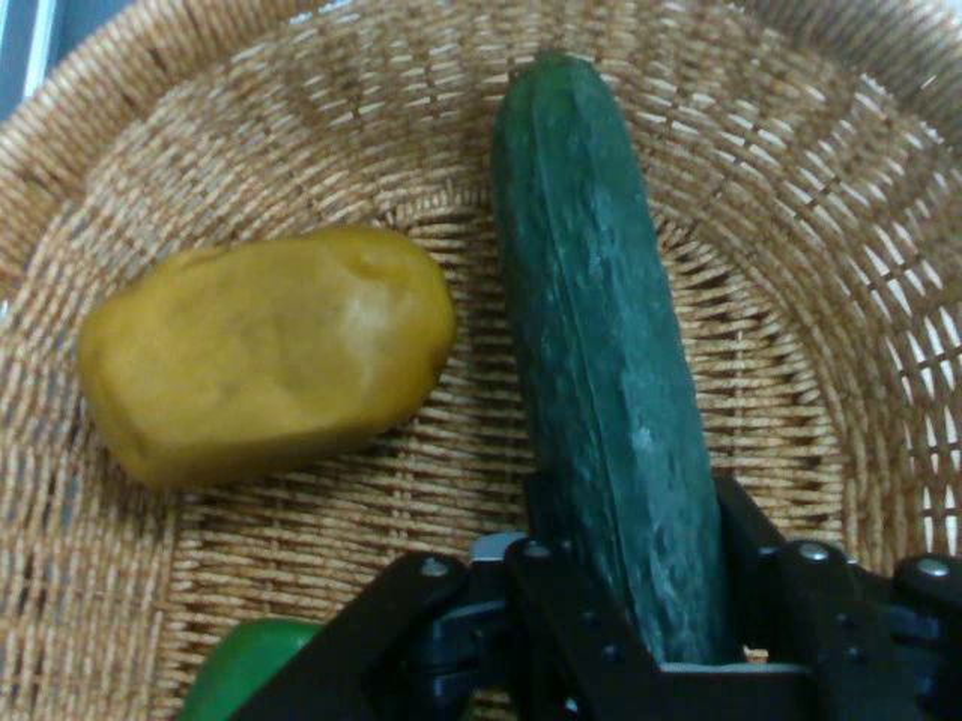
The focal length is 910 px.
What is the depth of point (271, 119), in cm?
24.0
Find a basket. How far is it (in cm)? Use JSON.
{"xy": [842, 226], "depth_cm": 22.0}
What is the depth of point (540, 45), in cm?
23.0
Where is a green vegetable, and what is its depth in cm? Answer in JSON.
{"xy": [242, 667], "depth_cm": 18.4}
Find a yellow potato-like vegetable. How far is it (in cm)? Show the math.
Position in the image: (263, 353)
Edges: (82, 392), (456, 314)
Size in pixels = sqrt((456 - 82)^2 + (392 - 314)^2) = 382 px
Actual size ≈ 8.9 cm
Depth = focal length * actual size / size in pixels = 910 * 8.9 / 382 = 21.2 cm
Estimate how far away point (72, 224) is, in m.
0.22
